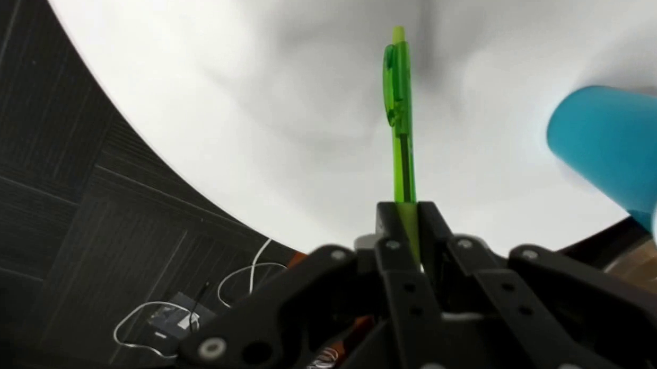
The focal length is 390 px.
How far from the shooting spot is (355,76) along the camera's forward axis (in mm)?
262

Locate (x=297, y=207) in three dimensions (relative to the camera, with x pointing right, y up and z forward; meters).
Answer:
(-0.024, -0.018, 0.304)

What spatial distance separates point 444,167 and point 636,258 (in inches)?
21.52

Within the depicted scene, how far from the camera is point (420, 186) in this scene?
318 mm

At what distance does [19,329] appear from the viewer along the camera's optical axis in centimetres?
120.9

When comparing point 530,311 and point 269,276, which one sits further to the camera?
point 269,276

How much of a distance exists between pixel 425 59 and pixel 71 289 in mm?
1298

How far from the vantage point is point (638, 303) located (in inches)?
3.78

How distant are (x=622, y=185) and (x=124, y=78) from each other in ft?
1.007

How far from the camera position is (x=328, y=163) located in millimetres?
291

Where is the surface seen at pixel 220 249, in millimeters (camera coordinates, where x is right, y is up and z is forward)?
(-328, -198, 1192)

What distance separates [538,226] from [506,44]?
182 millimetres

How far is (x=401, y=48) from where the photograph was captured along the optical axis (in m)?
0.191

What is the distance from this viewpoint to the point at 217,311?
132.4cm

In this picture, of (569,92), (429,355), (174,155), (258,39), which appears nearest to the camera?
(429,355)

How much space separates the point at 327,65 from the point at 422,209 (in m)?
0.137

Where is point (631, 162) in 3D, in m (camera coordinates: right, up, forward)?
(0.181, 0.013, 0.231)

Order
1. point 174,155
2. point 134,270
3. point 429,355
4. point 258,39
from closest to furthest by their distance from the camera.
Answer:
point 429,355 → point 258,39 → point 174,155 → point 134,270

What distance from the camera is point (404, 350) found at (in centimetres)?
7.4

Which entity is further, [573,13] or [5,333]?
[5,333]

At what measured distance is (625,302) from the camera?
9.6cm

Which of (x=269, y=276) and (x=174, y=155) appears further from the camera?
(x=269, y=276)

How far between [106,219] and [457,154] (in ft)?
3.460
